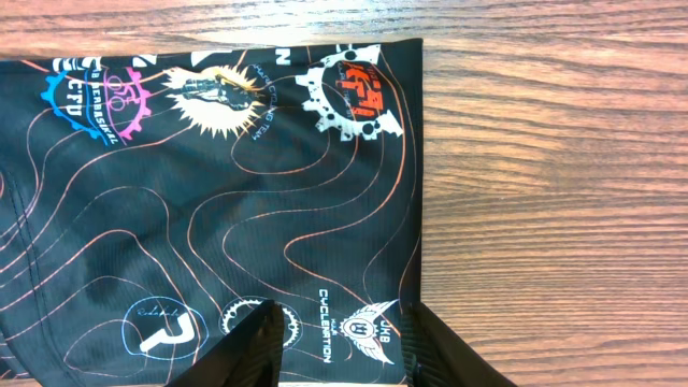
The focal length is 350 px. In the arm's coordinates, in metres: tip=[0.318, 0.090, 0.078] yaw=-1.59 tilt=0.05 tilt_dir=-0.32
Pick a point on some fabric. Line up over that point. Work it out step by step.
Fabric: pixel (211, 170)
Going straight down, the gripper lands at: (339, 201)
Gap right in the picture ≈ -0.062 m
Gap up in the picture ≈ 0.016 m
Picture right, in the arm's axes = (cos(yaw), sin(yaw)) = (cos(-1.59), sin(-1.59)) = (-0.019, -1.000)
Picture up, in the arm's axes = (-sin(yaw), cos(yaw)) = (1.000, -0.019)
Move = gap right × picture right + gap up × picture up = -0.062 × (-0.019, -1.000) + 0.016 × (1.000, -0.019) = (0.017, 0.062) m
New position = tip + move = (0.318, 0.090) + (0.017, 0.062) = (0.335, 0.152) m
Distance to move = √(0.017² + 0.062²) = 0.064 m
Already lined up (within 0.02 m)? 0.064 ≥ 0.02, so no
